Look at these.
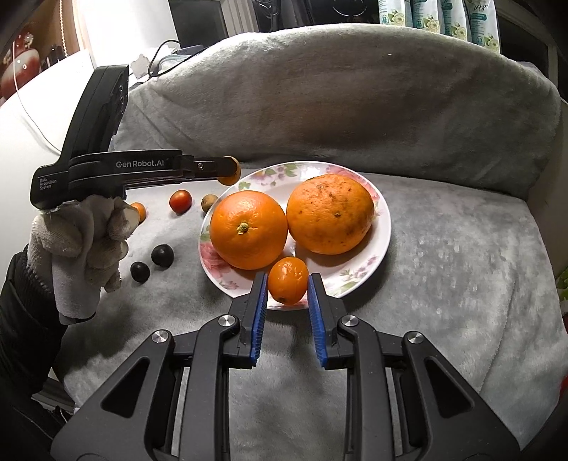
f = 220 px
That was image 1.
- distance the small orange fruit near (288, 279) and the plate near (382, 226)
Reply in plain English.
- Straight line: 4.1 in.
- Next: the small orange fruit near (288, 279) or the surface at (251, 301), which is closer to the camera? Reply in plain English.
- The surface at (251, 301) is closest.
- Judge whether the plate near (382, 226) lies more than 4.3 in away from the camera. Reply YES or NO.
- YES
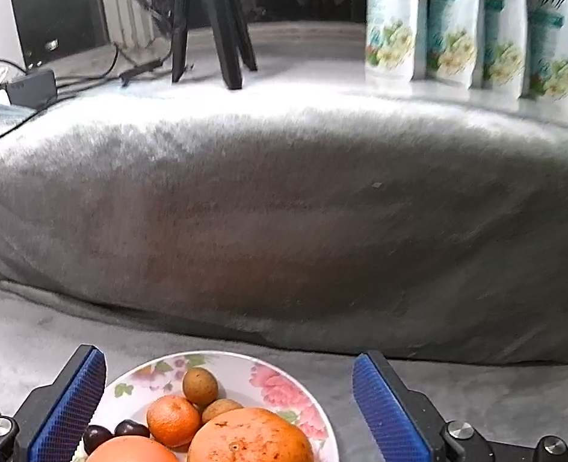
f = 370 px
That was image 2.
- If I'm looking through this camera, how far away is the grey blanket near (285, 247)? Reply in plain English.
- Somewhere near 9.6 in.
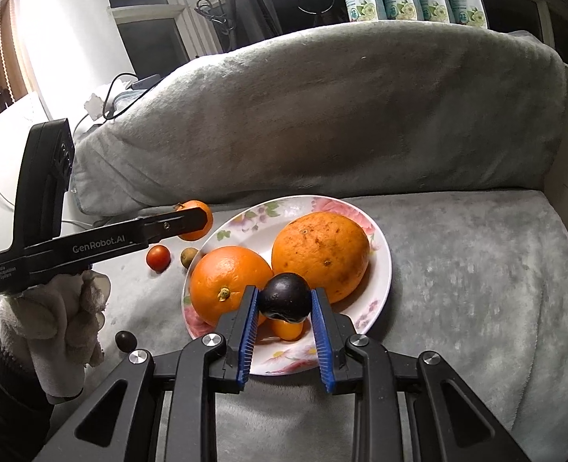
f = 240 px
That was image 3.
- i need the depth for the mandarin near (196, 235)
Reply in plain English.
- Maybe 7.9 in.
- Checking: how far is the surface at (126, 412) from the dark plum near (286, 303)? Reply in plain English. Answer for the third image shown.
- Around 3.3 in.
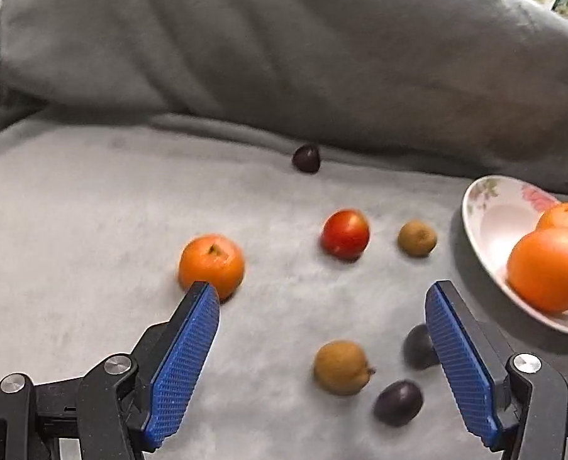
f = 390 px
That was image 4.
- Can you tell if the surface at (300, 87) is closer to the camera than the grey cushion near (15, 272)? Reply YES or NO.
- NO
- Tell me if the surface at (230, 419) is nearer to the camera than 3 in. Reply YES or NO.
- NO
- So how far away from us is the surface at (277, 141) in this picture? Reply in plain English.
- Somewhere near 13.1 in.
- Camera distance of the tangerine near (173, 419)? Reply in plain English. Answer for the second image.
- I'd estimate 8.4 in.
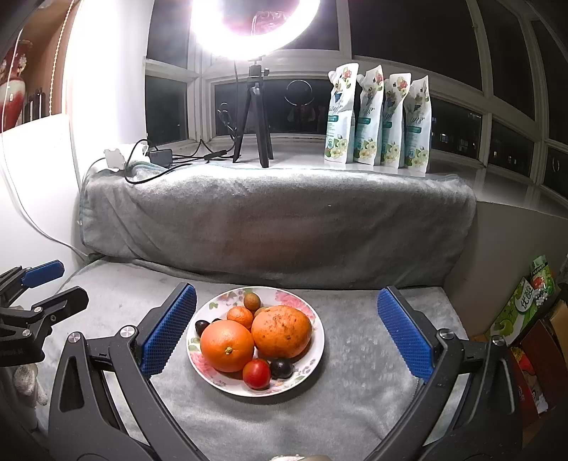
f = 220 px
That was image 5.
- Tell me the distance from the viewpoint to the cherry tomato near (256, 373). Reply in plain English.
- 7.4 in, roughly.
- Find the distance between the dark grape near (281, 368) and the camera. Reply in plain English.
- It's about 8.1 in away.
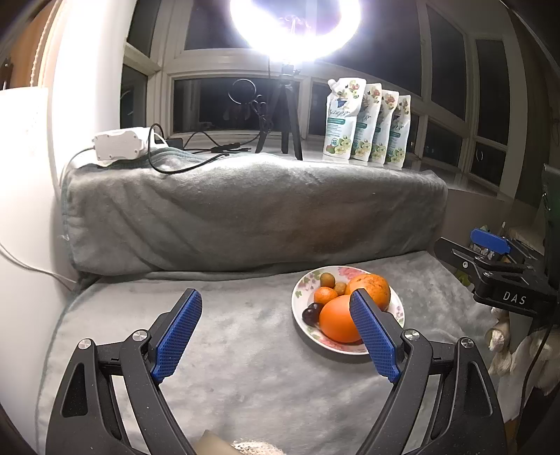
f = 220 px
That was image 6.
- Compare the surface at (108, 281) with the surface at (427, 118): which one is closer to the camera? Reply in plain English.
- The closer one is the surface at (108, 281).
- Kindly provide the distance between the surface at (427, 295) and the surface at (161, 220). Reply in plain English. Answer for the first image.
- About 13.3 in apart.
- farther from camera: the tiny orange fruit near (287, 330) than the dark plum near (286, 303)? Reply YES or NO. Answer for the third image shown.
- YES
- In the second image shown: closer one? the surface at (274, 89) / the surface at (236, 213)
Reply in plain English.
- Looks like the surface at (236, 213).
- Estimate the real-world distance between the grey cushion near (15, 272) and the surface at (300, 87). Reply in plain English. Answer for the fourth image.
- 9.6 in or so.
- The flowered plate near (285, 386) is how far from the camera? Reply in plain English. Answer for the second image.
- The flowered plate near (285, 386) sits about 9.6 in away.
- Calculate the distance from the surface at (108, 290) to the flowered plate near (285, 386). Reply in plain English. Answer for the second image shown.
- Around 6.9 in, point to point.
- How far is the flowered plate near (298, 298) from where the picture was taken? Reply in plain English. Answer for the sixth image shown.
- Looks like 12.3 in.
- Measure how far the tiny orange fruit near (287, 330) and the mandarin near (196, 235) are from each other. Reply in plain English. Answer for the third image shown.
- Roughly 4.3 in in a straight line.
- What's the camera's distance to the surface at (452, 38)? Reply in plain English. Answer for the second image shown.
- Somewhere near 12.3 in.
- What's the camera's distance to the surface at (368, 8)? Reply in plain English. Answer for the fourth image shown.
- It's roughly 9.5 in from the lens.
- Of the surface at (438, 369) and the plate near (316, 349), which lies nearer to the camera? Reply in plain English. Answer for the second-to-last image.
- Looks like the surface at (438, 369).
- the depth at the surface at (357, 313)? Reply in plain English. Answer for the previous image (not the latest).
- I'd estimate 12.3 in.
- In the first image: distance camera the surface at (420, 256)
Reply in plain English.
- 6.8 in.
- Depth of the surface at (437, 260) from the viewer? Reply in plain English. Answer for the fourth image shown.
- It's roughly 10.9 in from the lens.
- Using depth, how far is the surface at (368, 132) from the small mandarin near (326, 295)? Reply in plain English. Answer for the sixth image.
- I'd say 17.3 in.
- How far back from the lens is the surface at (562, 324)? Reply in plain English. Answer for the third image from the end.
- Estimated at 8.7 in.
